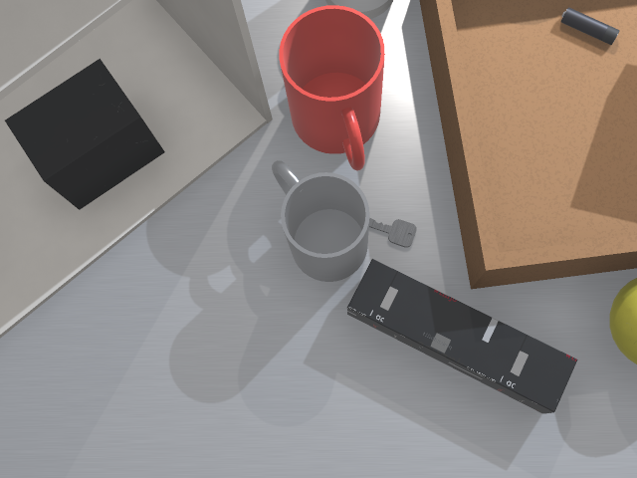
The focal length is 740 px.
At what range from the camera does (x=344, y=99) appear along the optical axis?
1.824 ft

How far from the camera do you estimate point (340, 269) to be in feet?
1.943

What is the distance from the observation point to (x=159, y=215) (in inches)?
25.80

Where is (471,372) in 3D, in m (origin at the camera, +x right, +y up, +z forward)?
(0.120, -0.105, 0.583)

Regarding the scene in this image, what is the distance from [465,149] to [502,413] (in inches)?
8.43

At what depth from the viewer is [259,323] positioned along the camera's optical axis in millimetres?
626

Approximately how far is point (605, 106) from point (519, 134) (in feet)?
0.267

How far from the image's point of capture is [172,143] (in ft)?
2.183

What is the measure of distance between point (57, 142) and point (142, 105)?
0.113 meters

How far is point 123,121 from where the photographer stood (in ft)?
1.924

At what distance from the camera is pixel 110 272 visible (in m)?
0.644

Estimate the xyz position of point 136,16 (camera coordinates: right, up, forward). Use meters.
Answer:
(-0.173, 0.212, 0.701)

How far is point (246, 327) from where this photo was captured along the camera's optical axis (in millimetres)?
626

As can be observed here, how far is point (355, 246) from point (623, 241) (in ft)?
0.655

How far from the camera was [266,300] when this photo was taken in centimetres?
63.1

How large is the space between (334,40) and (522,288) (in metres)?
0.261

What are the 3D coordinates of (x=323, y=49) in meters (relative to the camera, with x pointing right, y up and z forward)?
(0.005, 0.163, 0.635)

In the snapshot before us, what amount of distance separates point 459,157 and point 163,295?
0.276m
